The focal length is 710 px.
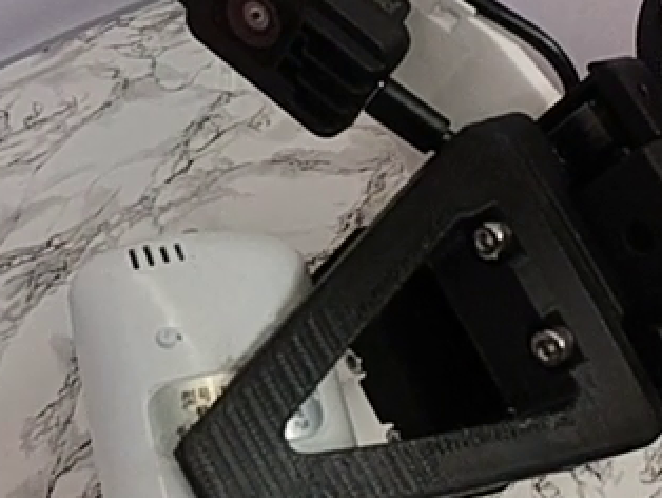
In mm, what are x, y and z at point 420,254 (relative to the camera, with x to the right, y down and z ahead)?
(15, 1, 117)

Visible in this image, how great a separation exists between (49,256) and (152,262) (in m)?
0.319

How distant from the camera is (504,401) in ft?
0.440

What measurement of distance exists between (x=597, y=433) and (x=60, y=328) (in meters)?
0.320

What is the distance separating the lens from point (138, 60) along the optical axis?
58.1 cm

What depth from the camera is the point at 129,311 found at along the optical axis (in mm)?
112

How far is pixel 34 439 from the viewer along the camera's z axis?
315 mm

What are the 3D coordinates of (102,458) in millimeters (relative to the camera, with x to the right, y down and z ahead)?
(-37, 34, 108)

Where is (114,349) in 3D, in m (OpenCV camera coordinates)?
(-0.035, 0.016, 0.110)

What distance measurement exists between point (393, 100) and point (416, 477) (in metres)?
0.088

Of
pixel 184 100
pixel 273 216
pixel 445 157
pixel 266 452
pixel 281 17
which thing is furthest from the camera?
pixel 184 100

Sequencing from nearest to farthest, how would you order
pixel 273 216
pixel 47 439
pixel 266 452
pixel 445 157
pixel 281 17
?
1. pixel 266 452
2. pixel 445 157
3. pixel 281 17
4. pixel 47 439
5. pixel 273 216

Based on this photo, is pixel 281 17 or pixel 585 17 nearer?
pixel 281 17

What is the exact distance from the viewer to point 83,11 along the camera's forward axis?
2.128 ft

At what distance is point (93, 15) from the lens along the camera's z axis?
2.176 feet

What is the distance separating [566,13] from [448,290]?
535mm

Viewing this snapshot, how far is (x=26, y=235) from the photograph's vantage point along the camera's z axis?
0.414 meters

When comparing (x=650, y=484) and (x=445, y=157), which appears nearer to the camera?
(x=445, y=157)

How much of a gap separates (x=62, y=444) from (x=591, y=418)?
0.275m

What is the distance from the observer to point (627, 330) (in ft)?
0.388

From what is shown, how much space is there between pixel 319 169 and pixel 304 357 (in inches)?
15.47

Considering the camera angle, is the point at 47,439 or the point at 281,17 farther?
the point at 47,439

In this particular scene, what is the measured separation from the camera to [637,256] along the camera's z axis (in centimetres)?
12.0
